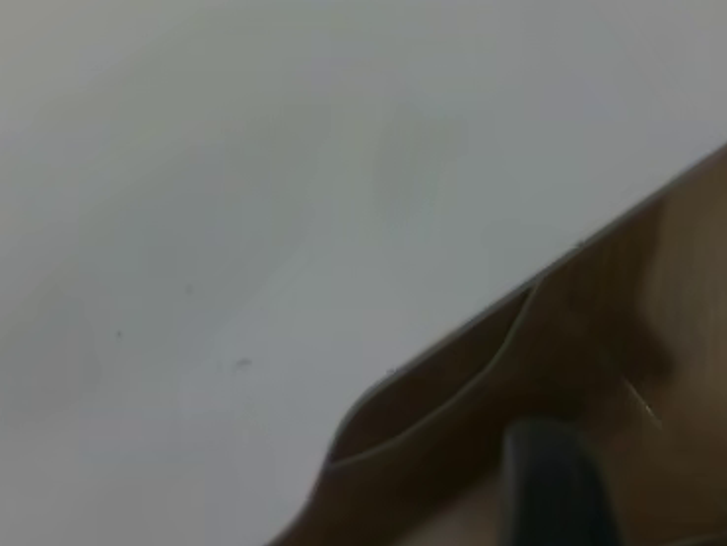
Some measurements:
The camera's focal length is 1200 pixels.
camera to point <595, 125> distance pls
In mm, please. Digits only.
487
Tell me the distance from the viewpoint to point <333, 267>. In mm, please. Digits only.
469
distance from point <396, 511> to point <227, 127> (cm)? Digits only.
87.3
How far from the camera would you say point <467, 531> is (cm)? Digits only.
129.1
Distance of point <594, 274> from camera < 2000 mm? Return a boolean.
true
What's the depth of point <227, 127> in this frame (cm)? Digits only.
48.5
